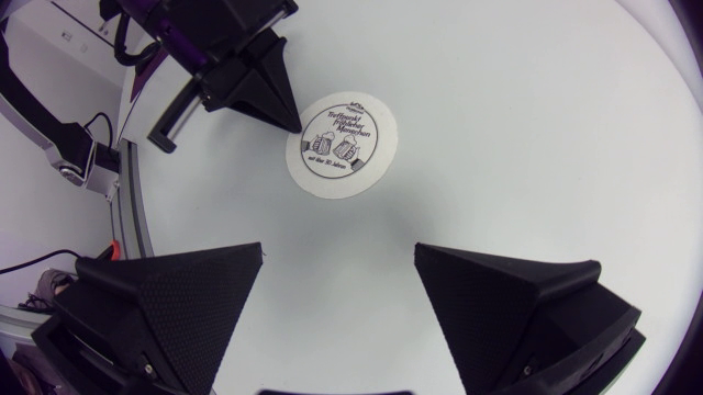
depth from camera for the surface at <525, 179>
Its depth is about 6 inches.
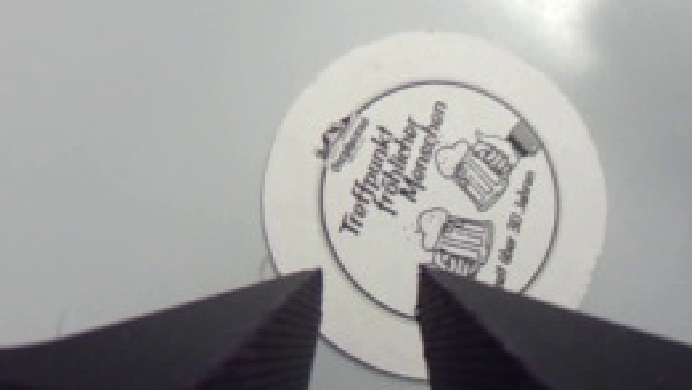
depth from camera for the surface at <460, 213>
Its depth is about 7 inches.
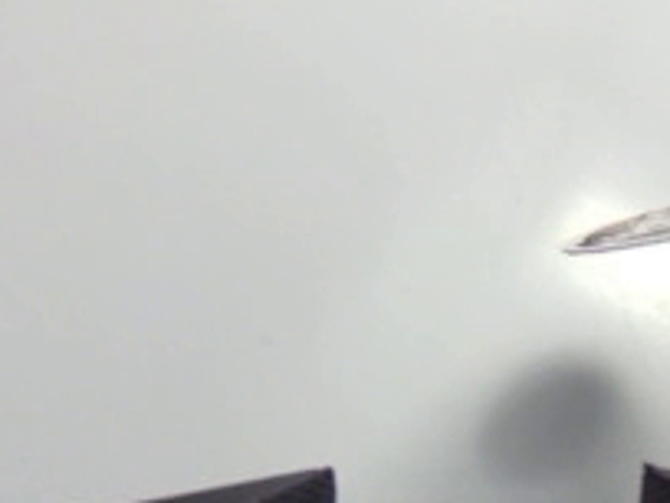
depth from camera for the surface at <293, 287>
Its depth is about 12 inches.
